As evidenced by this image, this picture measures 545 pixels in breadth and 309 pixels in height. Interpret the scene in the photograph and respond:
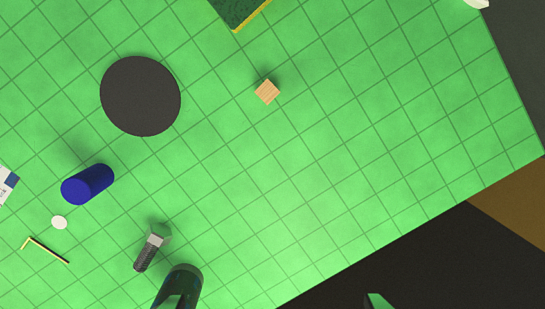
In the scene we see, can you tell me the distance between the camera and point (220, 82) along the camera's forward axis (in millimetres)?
393

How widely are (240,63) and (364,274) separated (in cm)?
74.6

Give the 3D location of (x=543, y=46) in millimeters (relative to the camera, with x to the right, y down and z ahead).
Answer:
(279, -111, 322)

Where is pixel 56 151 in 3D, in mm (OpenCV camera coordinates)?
(-287, -4, 415)

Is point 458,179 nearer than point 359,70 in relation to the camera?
No

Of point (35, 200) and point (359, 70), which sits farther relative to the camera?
point (35, 200)

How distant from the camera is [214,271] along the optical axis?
462 millimetres

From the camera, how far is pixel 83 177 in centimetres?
36.8

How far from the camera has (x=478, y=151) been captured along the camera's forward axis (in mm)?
418

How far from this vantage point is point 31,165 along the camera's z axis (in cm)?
42.0

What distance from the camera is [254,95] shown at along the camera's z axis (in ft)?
1.305

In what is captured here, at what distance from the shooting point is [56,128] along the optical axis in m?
0.407

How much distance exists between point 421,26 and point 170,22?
302 millimetres

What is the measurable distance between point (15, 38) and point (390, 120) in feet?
1.557

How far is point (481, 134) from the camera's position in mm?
412

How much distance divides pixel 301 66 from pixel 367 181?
0.179m

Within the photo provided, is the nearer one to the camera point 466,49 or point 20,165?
point 466,49
